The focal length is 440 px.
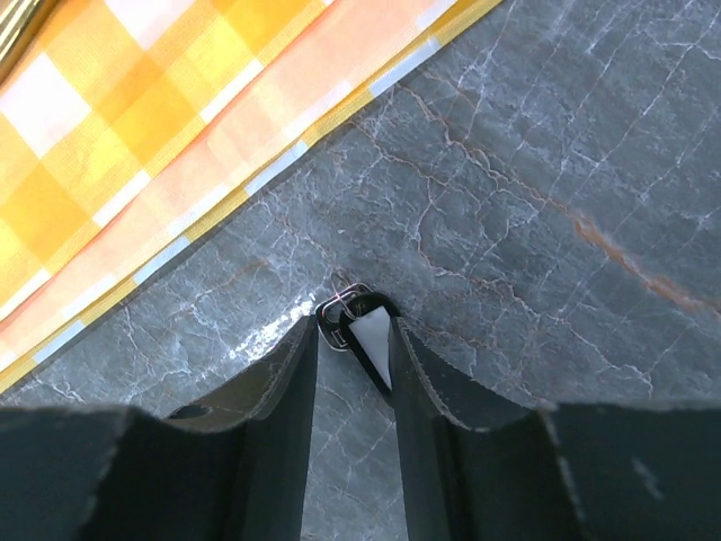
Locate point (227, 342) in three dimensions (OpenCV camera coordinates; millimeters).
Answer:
(-49, 26, 163)

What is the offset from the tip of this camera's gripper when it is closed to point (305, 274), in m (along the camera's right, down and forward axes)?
(-0.017, -0.020, 0.007)

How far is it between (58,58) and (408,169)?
122mm

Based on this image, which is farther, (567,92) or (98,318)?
(98,318)

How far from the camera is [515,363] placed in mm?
157

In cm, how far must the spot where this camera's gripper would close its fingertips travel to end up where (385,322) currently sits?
1.5

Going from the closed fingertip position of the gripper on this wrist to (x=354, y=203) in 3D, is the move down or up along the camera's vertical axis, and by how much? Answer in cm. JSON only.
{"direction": "up", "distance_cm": 4.4}

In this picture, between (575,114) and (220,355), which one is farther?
(220,355)

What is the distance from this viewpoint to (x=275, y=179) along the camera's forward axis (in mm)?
151

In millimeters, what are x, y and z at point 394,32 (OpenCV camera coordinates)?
(11, -74, 135)

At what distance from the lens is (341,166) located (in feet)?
0.489

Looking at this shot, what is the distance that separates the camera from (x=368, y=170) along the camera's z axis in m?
0.149

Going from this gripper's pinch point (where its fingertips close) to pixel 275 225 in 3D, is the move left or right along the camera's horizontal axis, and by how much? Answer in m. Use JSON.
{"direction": "left", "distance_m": 0.027}

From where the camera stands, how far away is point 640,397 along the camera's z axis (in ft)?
0.513

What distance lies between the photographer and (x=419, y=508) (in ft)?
0.269

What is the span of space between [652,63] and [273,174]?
126mm

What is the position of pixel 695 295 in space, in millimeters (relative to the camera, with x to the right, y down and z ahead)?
(115, 8, 149)

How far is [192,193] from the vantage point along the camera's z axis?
148 mm

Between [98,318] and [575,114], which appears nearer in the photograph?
[575,114]

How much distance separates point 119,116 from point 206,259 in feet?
0.181

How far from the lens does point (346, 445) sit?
0.167 meters

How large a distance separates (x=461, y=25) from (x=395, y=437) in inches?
5.66

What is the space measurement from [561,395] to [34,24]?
219mm

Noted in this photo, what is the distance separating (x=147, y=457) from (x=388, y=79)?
13.0 cm

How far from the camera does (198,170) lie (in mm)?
146
